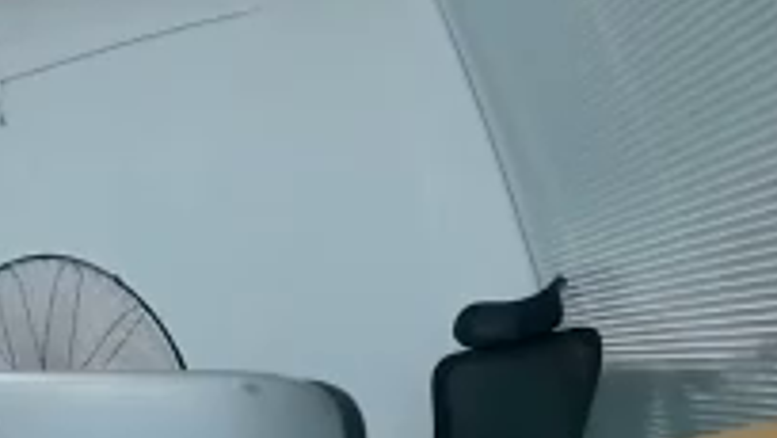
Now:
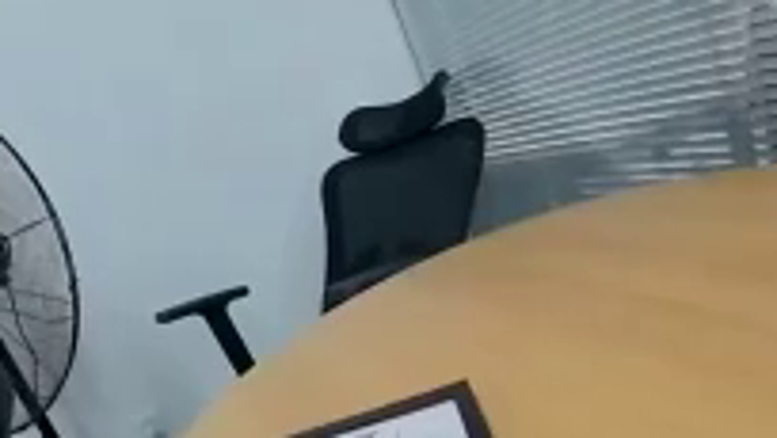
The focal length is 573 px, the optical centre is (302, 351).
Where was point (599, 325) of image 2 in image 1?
out of view
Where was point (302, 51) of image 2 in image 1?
[422, 242]
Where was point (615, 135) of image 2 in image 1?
[729, 344]
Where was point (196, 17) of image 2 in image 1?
[323, 203]
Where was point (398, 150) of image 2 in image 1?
[512, 349]
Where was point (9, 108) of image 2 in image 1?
[140, 271]
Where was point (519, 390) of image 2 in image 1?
out of view
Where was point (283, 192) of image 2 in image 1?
[393, 378]
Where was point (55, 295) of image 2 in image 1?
out of view
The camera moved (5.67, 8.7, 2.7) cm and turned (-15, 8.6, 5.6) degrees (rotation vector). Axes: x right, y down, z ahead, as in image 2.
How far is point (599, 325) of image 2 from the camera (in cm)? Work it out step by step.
Same point in image 1: out of view, so can't triangulate
Estimated depth ≈ 45.1 cm
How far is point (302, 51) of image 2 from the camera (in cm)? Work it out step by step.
Same point in image 1: (422, 242)
Lens distortion: too large to triangulate
Estimated depth ≈ 153.5 cm
